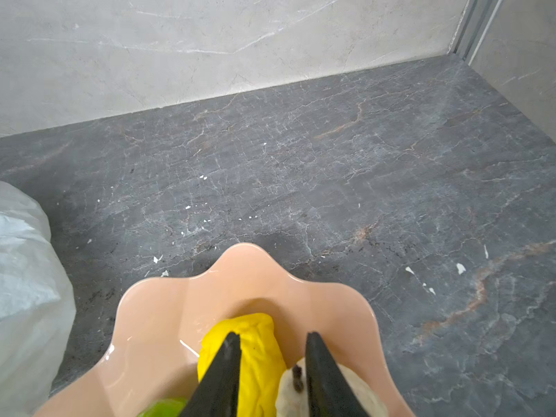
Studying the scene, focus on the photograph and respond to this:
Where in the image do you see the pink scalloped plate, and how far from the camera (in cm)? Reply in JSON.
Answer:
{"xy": [156, 325], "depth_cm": 19.9}

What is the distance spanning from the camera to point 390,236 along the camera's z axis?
0.261 meters

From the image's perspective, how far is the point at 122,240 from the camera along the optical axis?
0.308m

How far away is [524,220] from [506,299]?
9.3 cm

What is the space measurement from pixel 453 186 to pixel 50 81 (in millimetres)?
715

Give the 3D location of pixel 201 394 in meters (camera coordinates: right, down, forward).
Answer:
(-0.020, 0.046, 0.061)

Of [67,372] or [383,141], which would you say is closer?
[67,372]

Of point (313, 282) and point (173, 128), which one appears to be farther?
point (173, 128)

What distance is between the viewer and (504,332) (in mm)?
201

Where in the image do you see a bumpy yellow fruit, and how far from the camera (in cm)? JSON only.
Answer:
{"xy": [254, 346], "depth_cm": 15.9}

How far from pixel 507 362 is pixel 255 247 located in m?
0.220

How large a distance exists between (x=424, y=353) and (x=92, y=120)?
66.4 centimetres

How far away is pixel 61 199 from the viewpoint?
0.370 metres

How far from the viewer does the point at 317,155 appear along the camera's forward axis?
0.347 metres

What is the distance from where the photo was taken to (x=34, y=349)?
19.3 cm

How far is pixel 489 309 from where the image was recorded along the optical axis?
212 millimetres

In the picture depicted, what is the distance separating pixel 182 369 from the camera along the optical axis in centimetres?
20.3

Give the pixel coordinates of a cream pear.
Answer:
(287, 397)

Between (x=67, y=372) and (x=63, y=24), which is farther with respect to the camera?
(x=63, y=24)

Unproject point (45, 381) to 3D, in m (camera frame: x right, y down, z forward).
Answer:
(-0.202, 0.141, 0.199)
